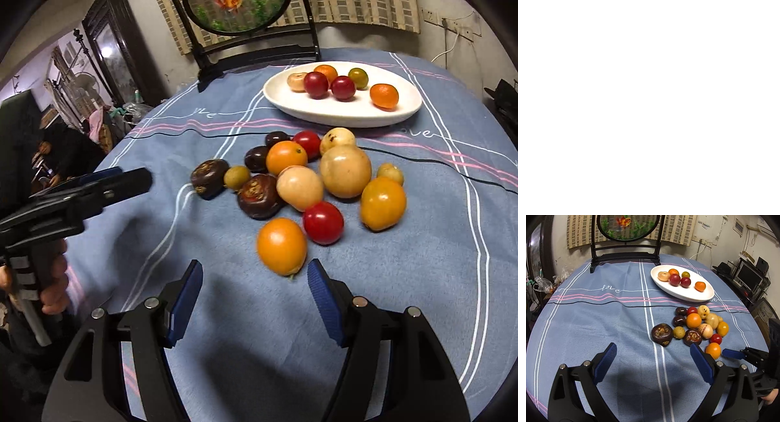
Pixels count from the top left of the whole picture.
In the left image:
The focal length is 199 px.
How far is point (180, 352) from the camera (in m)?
0.12
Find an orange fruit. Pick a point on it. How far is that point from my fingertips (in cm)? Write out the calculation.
Where the fingertips would meet: at (258, 266), depth ≈ 12.9 cm
Orange fruit: at (281, 244), depth ≈ 12.4 cm
Ahead = object depth - fingertip depth = 12.4 - 12.9 = -0.5 cm
Right of the fingertips ≈ 1.5 cm
Down from the fingertips ≈ -1.6 cm
Distance = sqrt(ahead^2 + right^2 + down^2) = sqrt((-0.5)^2 + 1.5^2 + (-1.6)^2) = 2.2 cm
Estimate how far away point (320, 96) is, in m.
0.27
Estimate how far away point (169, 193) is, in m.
0.23
